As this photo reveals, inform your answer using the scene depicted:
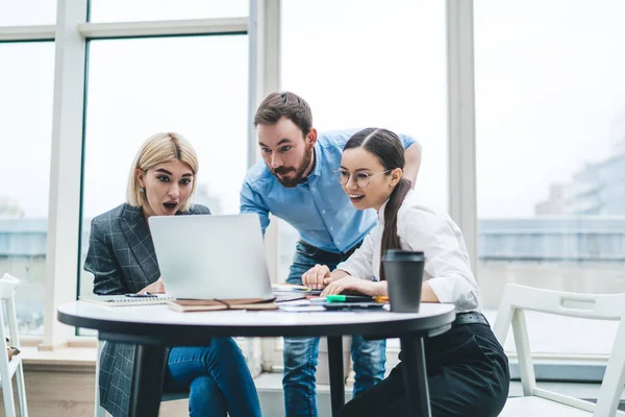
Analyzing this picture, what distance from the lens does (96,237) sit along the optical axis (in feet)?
5.75

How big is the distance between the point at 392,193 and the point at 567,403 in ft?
2.23

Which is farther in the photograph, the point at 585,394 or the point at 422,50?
the point at 422,50

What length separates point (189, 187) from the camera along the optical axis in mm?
1851

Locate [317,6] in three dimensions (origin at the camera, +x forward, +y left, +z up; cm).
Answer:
(279, -2, 101)

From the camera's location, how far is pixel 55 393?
249cm

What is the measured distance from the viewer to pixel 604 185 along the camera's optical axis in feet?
8.55

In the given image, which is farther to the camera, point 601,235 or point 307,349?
point 601,235

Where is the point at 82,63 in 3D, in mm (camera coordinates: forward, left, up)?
(2961, 1216, 769)

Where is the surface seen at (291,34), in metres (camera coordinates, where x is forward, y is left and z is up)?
(2.79, 0.11, 0.86)

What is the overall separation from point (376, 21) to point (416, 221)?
173 cm

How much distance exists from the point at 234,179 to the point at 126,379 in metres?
1.54

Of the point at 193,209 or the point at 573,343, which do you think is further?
the point at 573,343

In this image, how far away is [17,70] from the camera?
3.07 m

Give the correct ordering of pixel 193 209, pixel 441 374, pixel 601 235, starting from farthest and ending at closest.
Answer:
pixel 601 235 → pixel 193 209 → pixel 441 374

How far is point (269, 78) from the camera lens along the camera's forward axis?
2762mm

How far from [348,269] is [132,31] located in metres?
2.06

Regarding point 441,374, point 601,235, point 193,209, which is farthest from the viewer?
point 601,235

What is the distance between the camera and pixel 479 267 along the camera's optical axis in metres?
2.66

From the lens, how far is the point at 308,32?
2.79 metres

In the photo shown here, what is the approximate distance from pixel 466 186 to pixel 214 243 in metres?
1.83

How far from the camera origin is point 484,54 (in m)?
2.70

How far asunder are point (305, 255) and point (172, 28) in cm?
149
